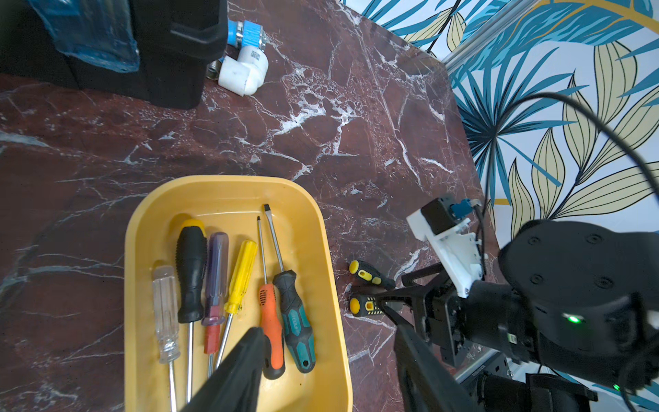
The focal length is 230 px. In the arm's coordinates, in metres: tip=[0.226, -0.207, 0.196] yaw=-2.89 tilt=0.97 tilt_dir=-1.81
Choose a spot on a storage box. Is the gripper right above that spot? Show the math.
Storage box: at (228, 181)
Where the gripper would land: (232, 311)
Error right in the picture: about -0.028 m
Error up in the picture: about 0.105 m
Picture right, in the arm's axes = (cos(yaw), sin(yaw)) = (cos(-2.89), sin(-2.89)) = (-0.969, -0.249)
Picture up, in the arm's axes = (-sin(yaw), cos(yaw)) = (0.249, -0.969)
Move = error right * picture right + error up * picture up = -0.028 * (-0.969, -0.249) + 0.105 * (0.249, -0.969) = (0.053, -0.095) m
New position = tip + move = (0.226, -0.207) + (0.053, -0.095) = (0.279, -0.302) m
Distance to move = sqrt(0.053^2 + (-0.095)^2) = 0.109 m
Lined up (within 0.02 m)? 0.109 >= 0.02, so no
